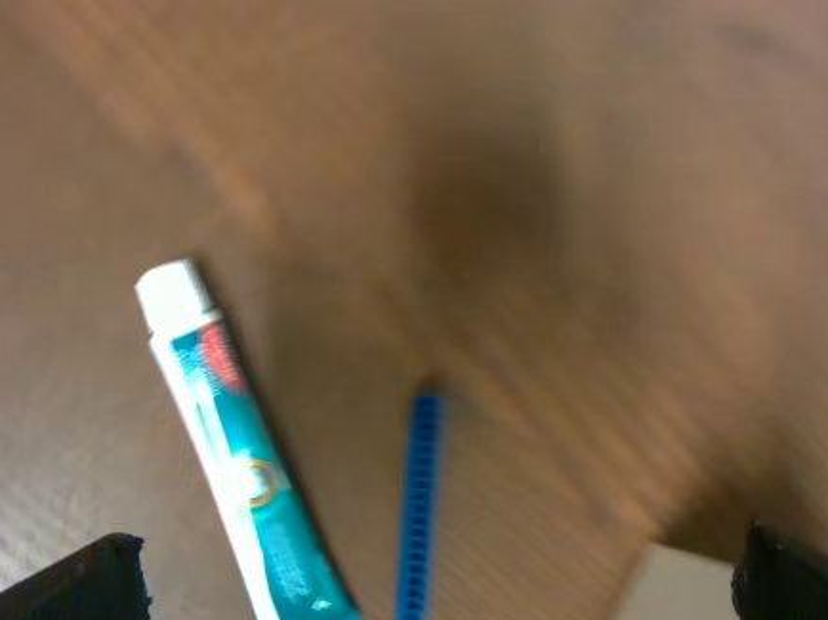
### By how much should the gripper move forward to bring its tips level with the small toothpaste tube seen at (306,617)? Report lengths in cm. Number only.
8.5

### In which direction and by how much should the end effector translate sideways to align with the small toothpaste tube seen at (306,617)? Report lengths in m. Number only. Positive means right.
-0.043

